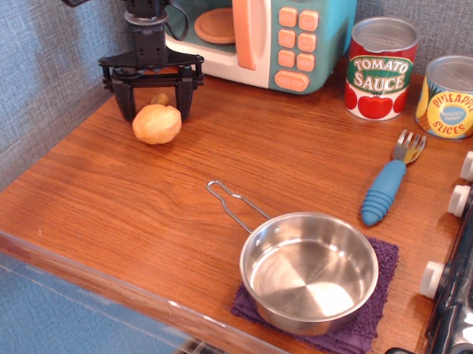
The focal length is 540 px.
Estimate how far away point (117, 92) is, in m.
0.539
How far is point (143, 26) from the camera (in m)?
0.493
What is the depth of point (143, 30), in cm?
50.4
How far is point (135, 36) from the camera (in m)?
0.507
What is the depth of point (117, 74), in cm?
53.6
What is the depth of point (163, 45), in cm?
51.8
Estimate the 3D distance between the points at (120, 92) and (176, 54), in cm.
6.9
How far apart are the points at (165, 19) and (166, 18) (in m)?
0.002
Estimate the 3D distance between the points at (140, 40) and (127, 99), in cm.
6.4
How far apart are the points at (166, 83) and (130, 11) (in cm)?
8.0
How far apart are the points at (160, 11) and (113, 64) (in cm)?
7.1
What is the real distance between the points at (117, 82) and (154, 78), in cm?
3.7
